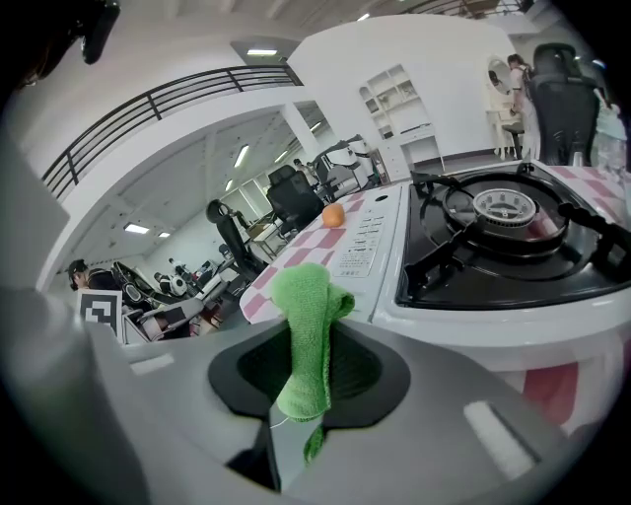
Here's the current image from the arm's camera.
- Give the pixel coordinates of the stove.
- <379, 238>
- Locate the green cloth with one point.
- <308, 334>
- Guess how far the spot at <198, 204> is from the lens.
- 4698 millimetres.
